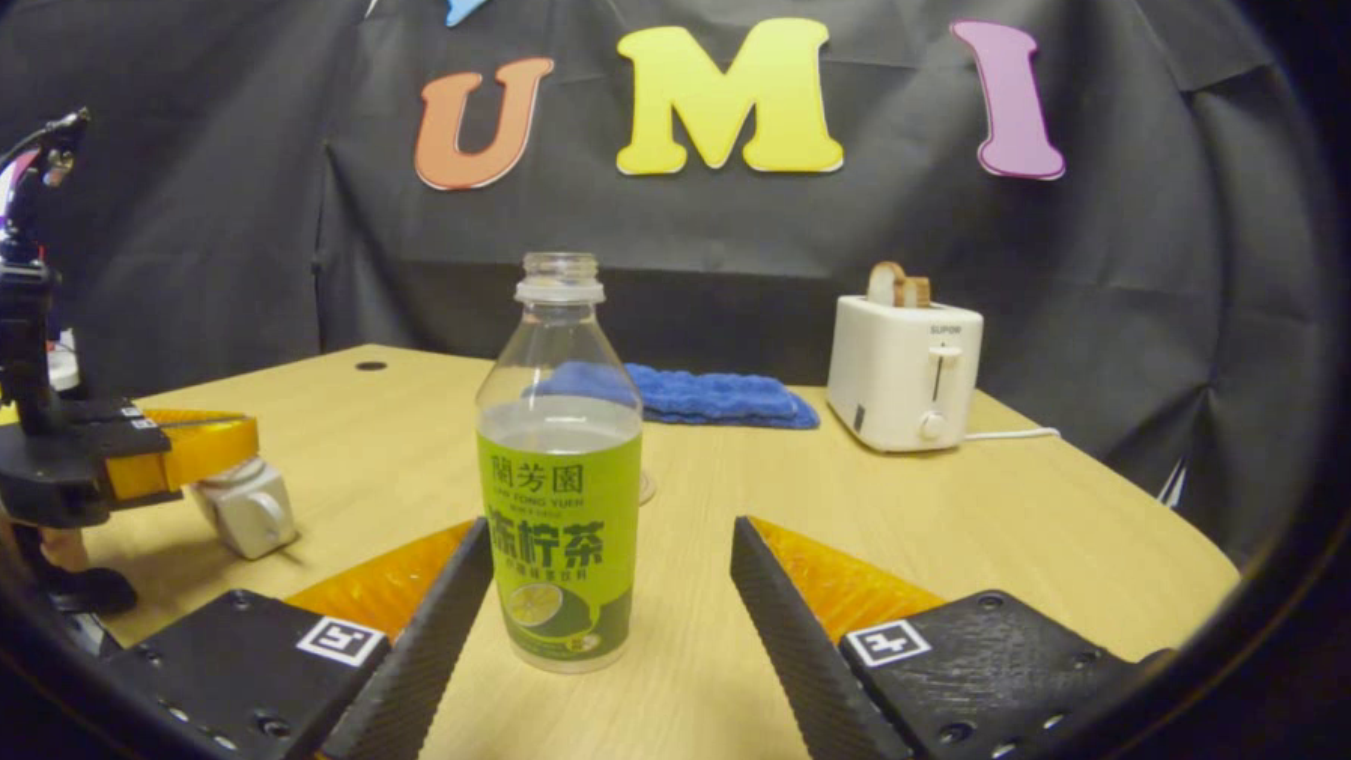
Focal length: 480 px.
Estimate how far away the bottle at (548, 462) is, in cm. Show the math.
True span ≈ 5.3 cm
Endpoints: (480, 462), (640, 462)
Span in the image = 640 − 480 = 160 px
Distance from the camera = focal length × true span ÷ span in the image = 480 × 5.3 ÷ 160 = 15.9 cm
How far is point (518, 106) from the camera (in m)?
0.835
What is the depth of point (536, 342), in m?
0.158
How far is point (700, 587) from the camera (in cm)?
23.3
